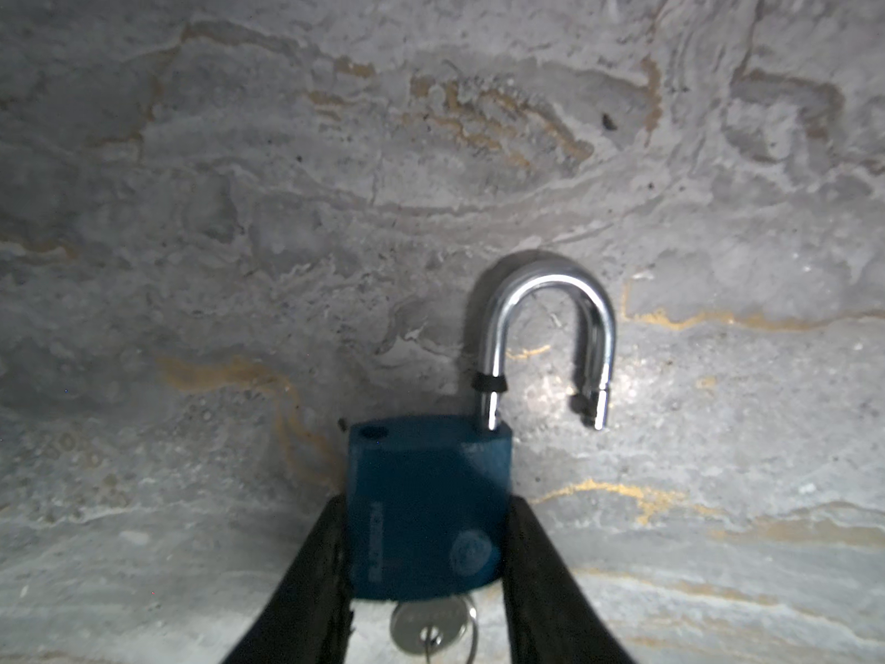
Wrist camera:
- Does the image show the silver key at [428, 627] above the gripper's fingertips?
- No
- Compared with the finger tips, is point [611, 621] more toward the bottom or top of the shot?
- Bottom
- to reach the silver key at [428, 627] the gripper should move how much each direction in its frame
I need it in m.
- 0.000 m right, then 0.025 m down, then 0.009 m back
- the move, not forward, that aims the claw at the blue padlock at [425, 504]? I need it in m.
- 0.000 m left, then 0.017 m up
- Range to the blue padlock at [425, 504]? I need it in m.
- Approximately 0.080 m
